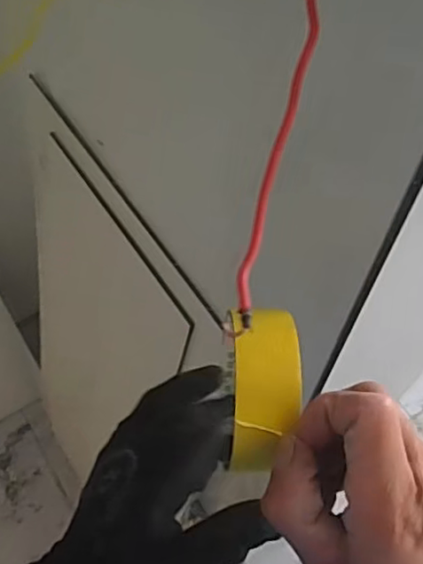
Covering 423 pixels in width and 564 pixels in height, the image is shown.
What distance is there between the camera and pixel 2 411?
148.2cm

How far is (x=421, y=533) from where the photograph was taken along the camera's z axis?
0.754 ft

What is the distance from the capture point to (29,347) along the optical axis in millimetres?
1488

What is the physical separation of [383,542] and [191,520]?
97mm

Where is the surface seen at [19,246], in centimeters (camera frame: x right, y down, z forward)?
(-43.4, -8.2, 137.3)

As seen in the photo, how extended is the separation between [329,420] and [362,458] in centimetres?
2.2

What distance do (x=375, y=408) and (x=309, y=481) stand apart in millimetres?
42

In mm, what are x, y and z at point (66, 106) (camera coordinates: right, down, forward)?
(-173, -209, 717)

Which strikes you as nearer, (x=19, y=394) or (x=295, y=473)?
(x=295, y=473)

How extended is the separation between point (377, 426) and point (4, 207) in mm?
1206

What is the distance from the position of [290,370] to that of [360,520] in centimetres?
7.2

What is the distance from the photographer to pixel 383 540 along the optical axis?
229 millimetres

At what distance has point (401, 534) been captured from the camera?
22.7cm

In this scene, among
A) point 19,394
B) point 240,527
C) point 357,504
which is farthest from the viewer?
point 19,394

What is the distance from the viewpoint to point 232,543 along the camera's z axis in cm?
29.0

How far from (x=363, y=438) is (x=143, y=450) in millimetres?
111

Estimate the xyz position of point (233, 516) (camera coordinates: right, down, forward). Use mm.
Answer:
(11, 113, 290)

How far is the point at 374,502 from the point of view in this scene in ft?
0.76

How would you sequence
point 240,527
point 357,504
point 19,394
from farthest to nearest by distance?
1. point 19,394
2. point 240,527
3. point 357,504

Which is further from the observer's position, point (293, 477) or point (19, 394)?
point (19, 394)

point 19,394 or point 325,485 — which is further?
point 19,394

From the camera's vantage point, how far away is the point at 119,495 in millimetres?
276

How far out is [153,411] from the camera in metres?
0.33
